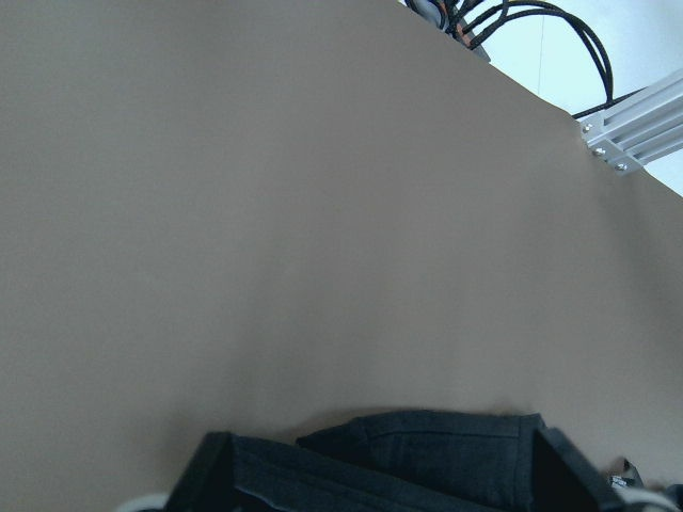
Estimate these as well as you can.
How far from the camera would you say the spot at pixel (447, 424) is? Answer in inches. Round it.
The spot at pixel (447, 424) sits about 12in away.

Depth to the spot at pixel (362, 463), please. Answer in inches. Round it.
I'd estimate 11in.

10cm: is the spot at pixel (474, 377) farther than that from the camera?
yes

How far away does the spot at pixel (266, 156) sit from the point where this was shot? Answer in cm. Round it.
Depth: 31cm.

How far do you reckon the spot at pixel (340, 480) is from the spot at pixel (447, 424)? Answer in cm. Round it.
My estimate is 8cm.

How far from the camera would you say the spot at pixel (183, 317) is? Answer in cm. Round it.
25cm.

